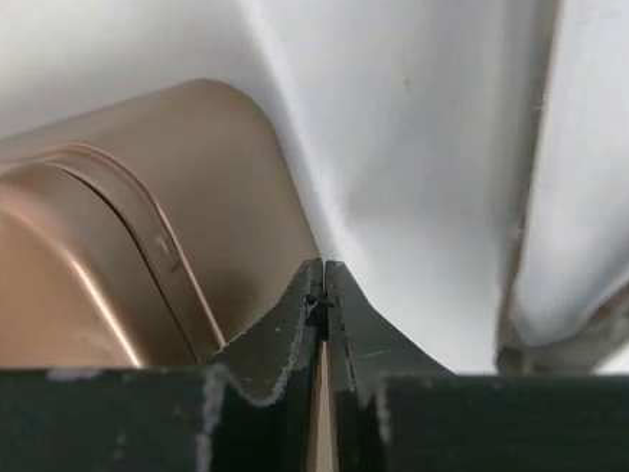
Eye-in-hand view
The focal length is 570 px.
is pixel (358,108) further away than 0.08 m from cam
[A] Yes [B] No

A

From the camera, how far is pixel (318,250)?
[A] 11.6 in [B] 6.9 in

B

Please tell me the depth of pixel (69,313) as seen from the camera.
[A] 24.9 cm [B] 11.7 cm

B

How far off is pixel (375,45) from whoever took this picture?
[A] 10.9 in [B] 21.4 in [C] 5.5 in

C

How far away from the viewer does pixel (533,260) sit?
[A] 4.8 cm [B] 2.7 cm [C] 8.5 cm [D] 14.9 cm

D

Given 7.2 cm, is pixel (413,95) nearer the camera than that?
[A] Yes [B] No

B

